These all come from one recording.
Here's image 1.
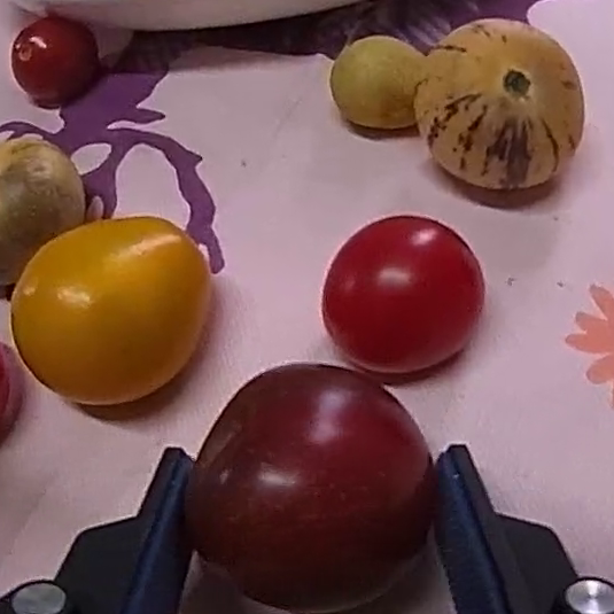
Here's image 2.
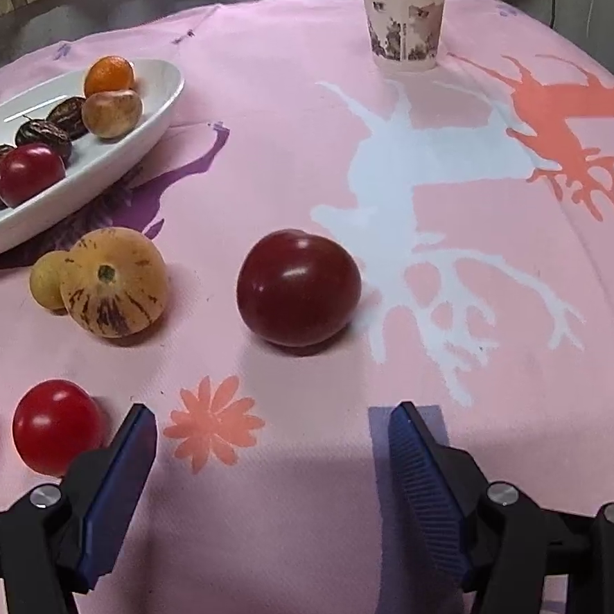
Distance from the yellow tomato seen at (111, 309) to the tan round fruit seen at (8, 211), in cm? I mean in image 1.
4.9 cm or so.
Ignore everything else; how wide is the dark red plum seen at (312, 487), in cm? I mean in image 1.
I'd put it at 3.8 cm.
